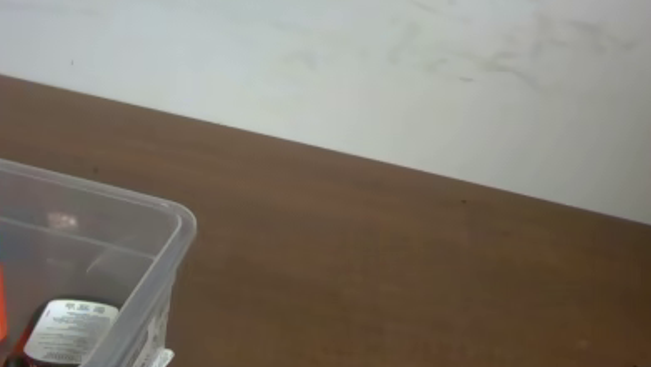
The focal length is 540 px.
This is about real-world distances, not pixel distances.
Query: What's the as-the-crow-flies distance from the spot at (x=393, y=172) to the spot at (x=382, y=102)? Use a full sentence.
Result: As the crow flies, the spot at (x=393, y=172) to the spot at (x=382, y=102) is 78 millimeters.
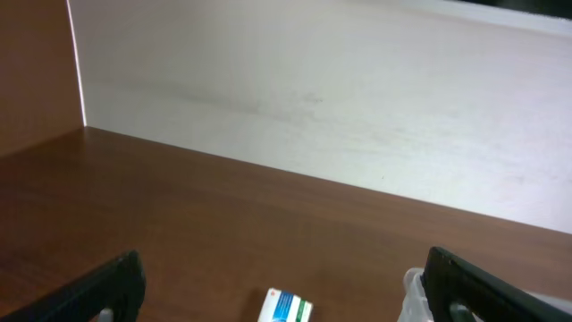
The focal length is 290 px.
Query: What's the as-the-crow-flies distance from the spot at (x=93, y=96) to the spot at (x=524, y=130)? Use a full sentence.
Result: As the crow flies, the spot at (x=93, y=96) to the spot at (x=524, y=130) is 920 millimeters.
